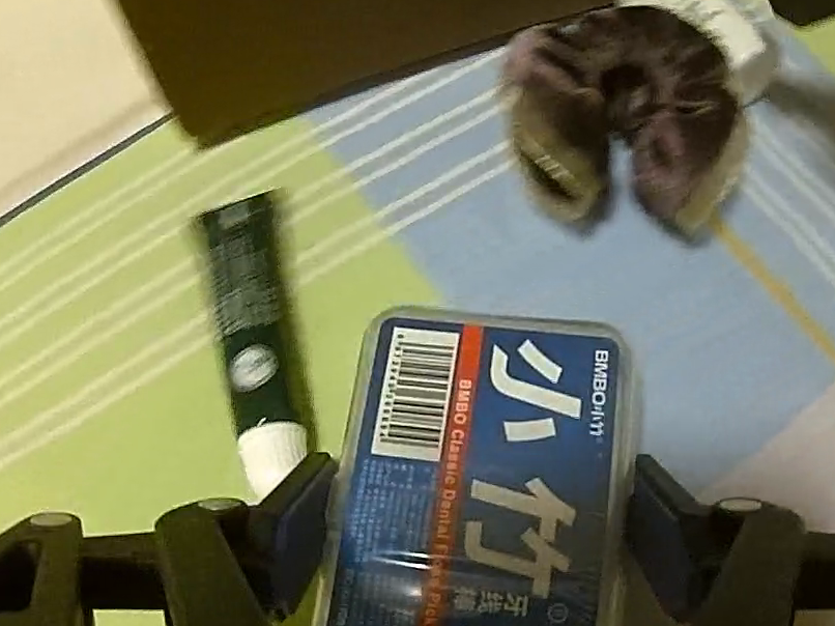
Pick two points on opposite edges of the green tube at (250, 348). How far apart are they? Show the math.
Actual size ~ 1.8 cm
Edges: (220, 353), (293, 341)
Size in the image = sqrt((293 - 220)**2 + (353 - 341)**2) = 74 px
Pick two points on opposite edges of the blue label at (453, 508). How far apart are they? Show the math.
Actual size ~ 4.7 cm
Edges: (345, 499), (611, 522)
Size in the image = sqrt((611 - 345)**2 + (522 - 499)**2) = 267 px
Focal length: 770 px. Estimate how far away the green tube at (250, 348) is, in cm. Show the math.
Depth = focal length * actual size / size in the image = 770 * 1.8 / 74 = 18.7 cm
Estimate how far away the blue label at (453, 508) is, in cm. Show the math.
Depth = focal length * actual size / size in the image = 770 * 4.7 / 267 = 13.6 cm
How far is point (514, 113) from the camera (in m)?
0.179
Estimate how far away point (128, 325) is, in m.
0.187
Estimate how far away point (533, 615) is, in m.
0.124
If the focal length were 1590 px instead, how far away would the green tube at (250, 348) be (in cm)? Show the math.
Depth = focal length * actual size / size in the image = 1590 * 1.8 / 74 = 38.7 cm
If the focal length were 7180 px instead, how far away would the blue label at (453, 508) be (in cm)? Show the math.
Depth = focal length * actual size / size in the image = 7180 * 4.7 / 267 = 126.4 cm
